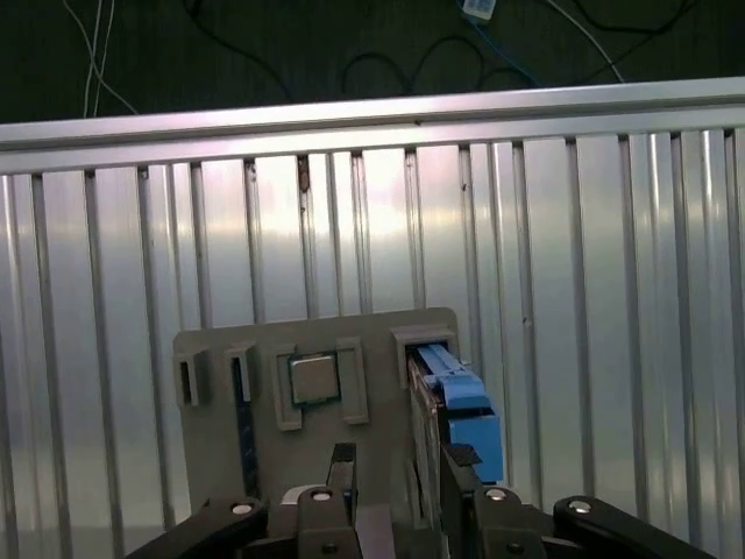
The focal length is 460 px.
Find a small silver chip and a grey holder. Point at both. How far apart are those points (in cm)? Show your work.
Small silver chip: pixel (311, 377), depth ≈ 32.5 cm
Grey holder: pixel (222, 348), depth ≈ 33.5 cm
Gap across the image ≈ 6.8 cm
Depth gap = 33.5 − 32.5 = 1.0 cm
Distance = √(gap across the image² + depth gap²) = √(6.8² + 1.0²) = 6.9 cm
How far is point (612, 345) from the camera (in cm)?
34.4
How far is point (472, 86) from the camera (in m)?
1.166
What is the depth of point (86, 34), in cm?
116.8
